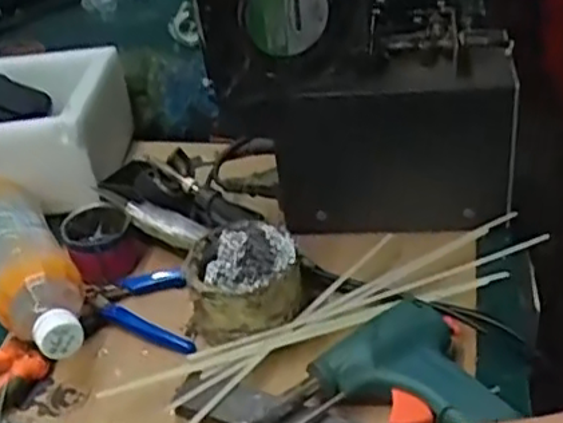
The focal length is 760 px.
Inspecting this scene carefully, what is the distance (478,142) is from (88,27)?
0.75 meters

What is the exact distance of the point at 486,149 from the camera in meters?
0.56

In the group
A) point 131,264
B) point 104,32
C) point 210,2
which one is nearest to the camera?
point 210,2

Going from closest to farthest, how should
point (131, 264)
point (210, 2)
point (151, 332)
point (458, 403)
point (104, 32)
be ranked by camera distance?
point (458, 403), point (210, 2), point (151, 332), point (131, 264), point (104, 32)

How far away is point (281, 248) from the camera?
1.810 feet

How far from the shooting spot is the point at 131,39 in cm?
110.8

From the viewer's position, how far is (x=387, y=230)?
2.052 ft

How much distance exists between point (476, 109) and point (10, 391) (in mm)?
381

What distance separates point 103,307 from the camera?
1.922 ft

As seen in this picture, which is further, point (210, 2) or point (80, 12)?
point (80, 12)

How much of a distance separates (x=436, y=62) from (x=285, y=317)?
0.22 m

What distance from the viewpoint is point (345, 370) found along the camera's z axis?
0.48 m

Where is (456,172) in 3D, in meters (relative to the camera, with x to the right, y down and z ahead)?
(0.134, -0.030, 0.580)

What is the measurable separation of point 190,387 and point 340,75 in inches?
9.55

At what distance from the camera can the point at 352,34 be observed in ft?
1.78

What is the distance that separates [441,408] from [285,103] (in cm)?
24.2

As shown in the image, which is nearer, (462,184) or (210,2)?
(210,2)

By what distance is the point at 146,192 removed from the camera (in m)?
0.63

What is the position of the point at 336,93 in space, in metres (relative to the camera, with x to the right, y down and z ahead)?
(0.040, -0.086, 0.554)

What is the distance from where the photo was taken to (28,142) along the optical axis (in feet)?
2.16

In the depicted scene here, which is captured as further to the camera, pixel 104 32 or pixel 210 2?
pixel 104 32

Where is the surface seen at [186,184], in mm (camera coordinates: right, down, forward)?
(-79, -23, 632)

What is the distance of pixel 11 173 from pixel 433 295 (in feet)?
1.24
